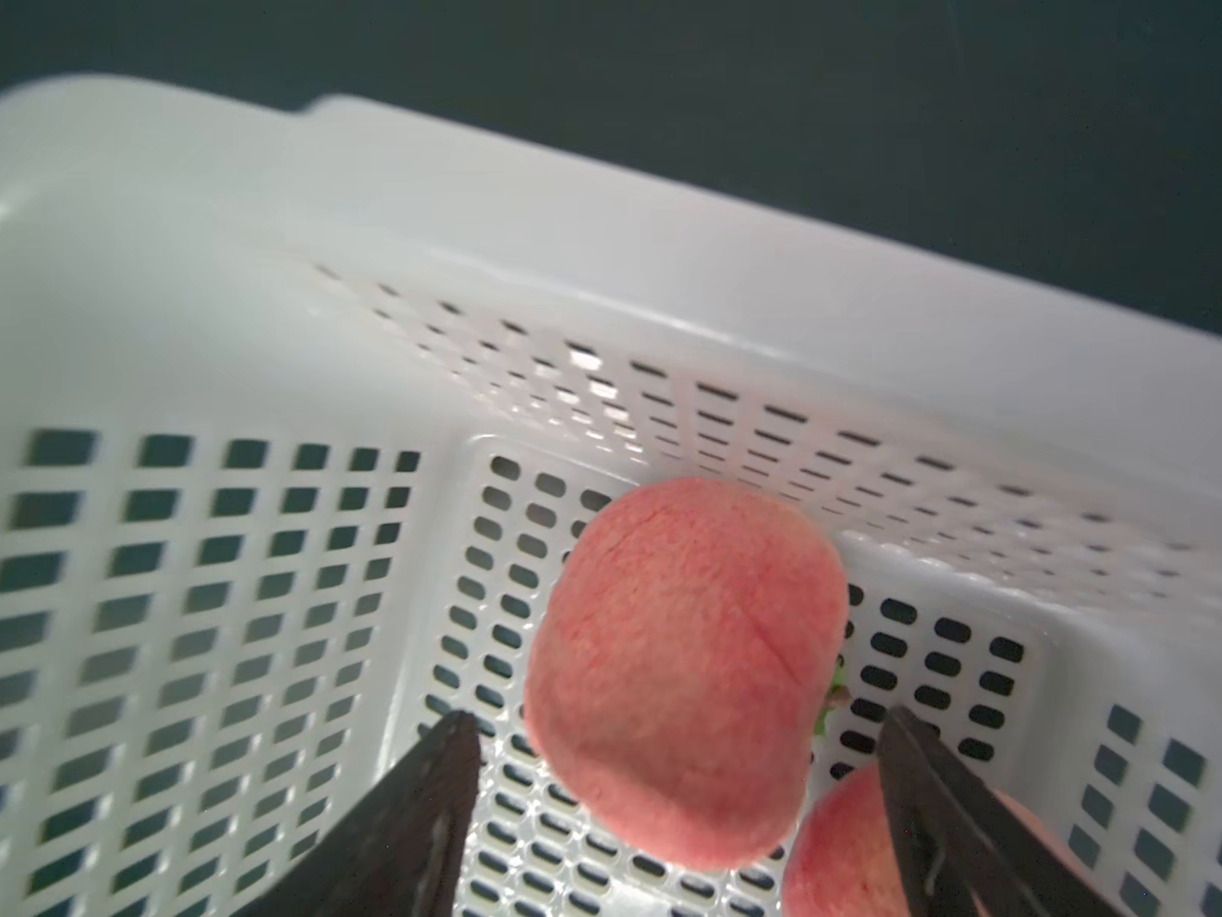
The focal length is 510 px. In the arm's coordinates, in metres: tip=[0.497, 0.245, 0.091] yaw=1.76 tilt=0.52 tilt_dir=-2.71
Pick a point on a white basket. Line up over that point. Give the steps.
White basket: at (160, 613)
Going straight down, the gripper lands at: (665, 744)
Offset right in the image: about -0.111 m
Offset up in the image: about 0.017 m
Image right, in the arm's axes = (cos(yaw), sin(yaw)) = (cos(1.76), sin(1.76)) = (-0.188, 0.982)
Image up, in the arm's axes = (-sin(yaw), cos(yaw)) = (-0.982, -0.188)
Move = offset right * image right + offset up * image up = -0.111 * (-0.188, 0.982) + 0.017 * (-0.982, -0.188) = (0.004, -0.112) m
New position = tip + move = (0.497, 0.245) + (0.004, -0.112) = (0.501, 0.133) m
Length of the move = sqrt(0.004^2 + (-0.112)^2) = 0.112 m
Lined up before moving (within 0.02 m)? 0.112 >= 0.02, so no
